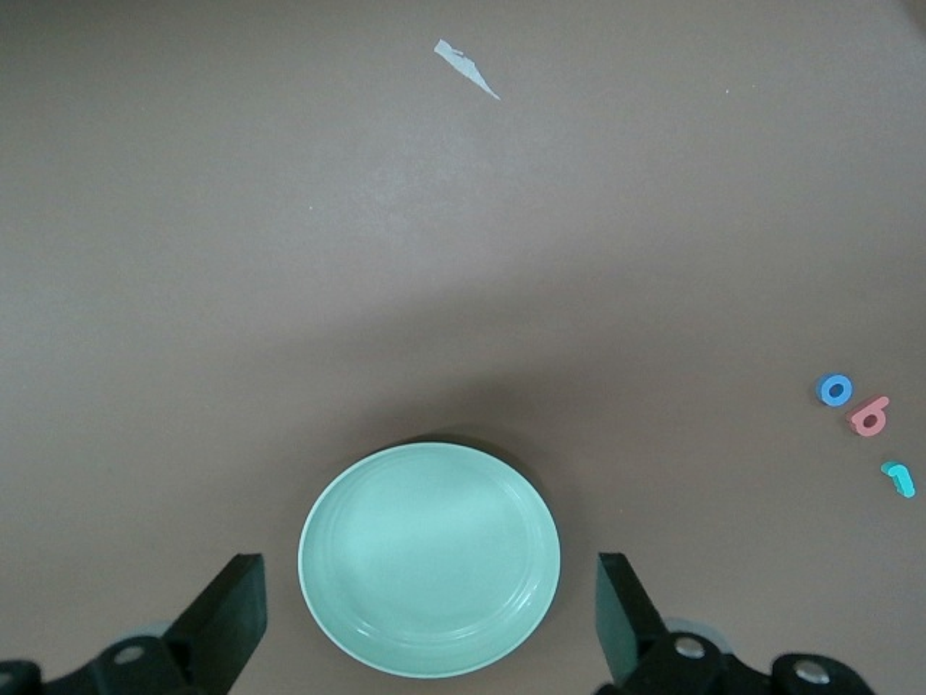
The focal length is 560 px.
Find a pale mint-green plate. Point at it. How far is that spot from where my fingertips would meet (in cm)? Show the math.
Where the fingertips would meet: at (432, 565), depth ≈ 16.4 cm
Pale mint-green plate: at (428, 546), depth ≈ 44.1 cm
Forward = object depth - fingertip depth = 44.1 - 16.4 = 27.7 cm
Right of the fingertips ≈ -2.0 cm
Down from the fingertips ≈ 9.0 cm
Distance = sqrt(forward^2 + right^2 + down^2) = sqrt(27.7^2 + (-2.0)^2 + 9.0^2) = 29.2 cm
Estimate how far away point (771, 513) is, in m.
0.452
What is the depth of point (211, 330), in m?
0.405
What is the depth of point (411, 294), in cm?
40.6
